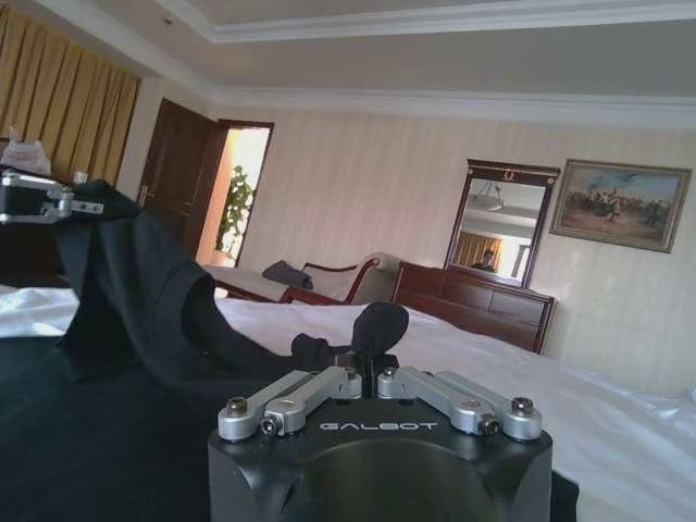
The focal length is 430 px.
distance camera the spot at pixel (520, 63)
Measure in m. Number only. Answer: 3.08
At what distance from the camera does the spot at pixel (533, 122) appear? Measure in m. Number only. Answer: 3.52
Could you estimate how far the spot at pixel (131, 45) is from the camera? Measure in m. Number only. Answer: 4.24
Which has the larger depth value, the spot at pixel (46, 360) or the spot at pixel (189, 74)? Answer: spot at pixel (189, 74)
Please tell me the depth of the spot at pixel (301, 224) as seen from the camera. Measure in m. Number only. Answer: 4.53
